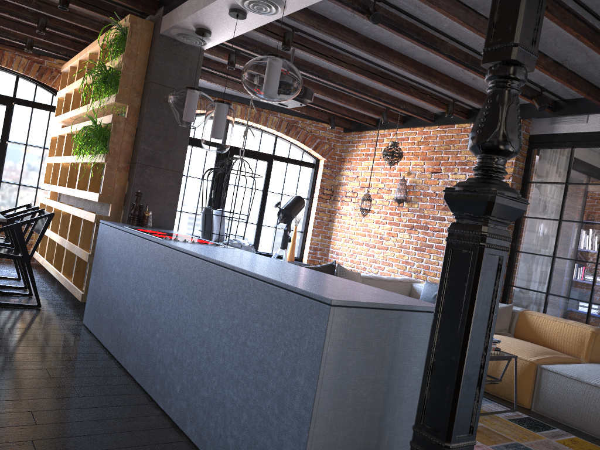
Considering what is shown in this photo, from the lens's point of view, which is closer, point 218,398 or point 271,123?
point 218,398

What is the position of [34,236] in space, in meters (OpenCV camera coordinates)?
(-3.34, 0.10, 6.53)

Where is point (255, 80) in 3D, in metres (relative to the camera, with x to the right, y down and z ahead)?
(-0.25, -0.82, 2.90)

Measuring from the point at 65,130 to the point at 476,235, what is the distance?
17.3 ft

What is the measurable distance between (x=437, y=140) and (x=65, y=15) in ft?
14.0

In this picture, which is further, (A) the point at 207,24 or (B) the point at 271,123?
(B) the point at 271,123

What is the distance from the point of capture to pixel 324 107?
6.73 m

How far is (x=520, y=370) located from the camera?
12.9ft

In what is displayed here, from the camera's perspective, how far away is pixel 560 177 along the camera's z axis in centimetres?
529

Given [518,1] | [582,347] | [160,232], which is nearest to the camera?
[518,1]

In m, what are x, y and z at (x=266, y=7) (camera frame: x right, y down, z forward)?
(-0.21, -1.41, 3.32)

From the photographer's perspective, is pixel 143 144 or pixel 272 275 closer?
pixel 272 275

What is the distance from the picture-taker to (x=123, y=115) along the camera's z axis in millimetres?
4348

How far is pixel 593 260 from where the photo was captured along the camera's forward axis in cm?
492

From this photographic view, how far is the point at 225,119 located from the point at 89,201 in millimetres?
2554

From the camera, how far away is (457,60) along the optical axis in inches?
168

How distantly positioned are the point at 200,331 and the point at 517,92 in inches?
65.8

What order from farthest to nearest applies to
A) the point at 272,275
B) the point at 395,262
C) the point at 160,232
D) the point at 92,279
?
the point at 395,262
the point at 92,279
the point at 160,232
the point at 272,275

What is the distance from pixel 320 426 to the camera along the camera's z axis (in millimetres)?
1731

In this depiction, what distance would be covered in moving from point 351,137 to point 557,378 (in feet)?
15.7

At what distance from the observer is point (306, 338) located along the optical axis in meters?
1.78

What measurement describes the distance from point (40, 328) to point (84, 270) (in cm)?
92

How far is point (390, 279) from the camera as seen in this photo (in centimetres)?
586
